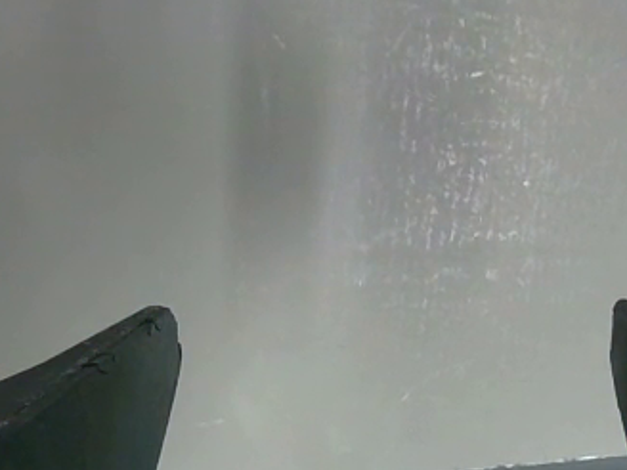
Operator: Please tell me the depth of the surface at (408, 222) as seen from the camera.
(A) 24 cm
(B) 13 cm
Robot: (A)
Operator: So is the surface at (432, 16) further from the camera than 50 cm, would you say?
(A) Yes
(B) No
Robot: (B)
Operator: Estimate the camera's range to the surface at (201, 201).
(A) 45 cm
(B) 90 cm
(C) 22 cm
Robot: (C)
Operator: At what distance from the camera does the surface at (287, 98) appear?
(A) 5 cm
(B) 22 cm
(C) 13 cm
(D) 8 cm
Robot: (B)
